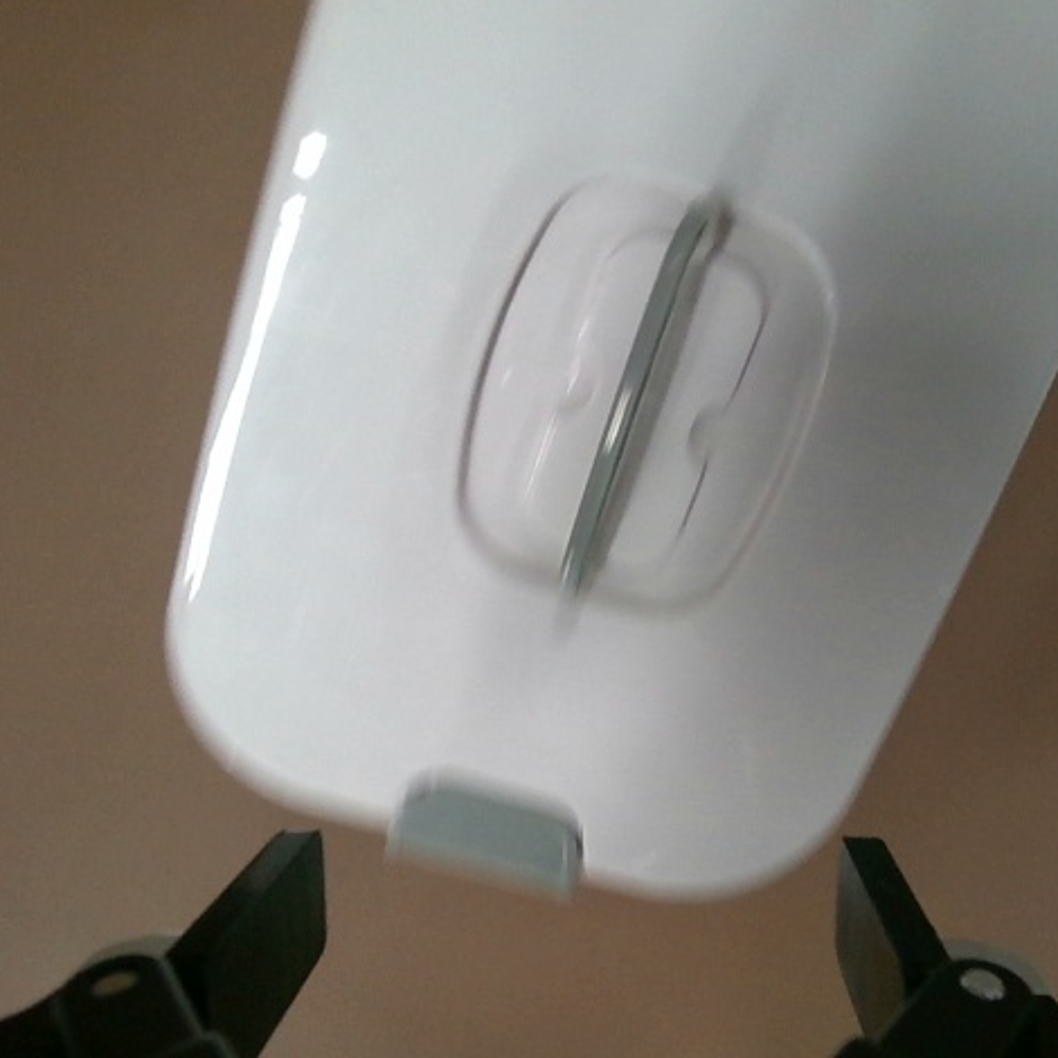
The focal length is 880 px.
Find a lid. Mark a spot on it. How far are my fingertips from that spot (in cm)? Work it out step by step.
Where the fingertips would meet: pixel (584, 857), depth: about 16.4 cm
Lid: pixel (656, 408), depth: about 27.8 cm
Forward = object depth - fingertip depth = 27.8 - 16.4 = 11.4 cm
Right of the fingertips: about 1.6 cm
Down from the fingertips: about -10.0 cm
Straight-line distance = sqrt(forward^2 + right^2 + down^2) = sqrt(11.4^2 + 1.6^2 + (-10.0)^2) = 15.2 cm
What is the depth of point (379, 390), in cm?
27.3
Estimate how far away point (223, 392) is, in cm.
26.7
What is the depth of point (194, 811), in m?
0.448
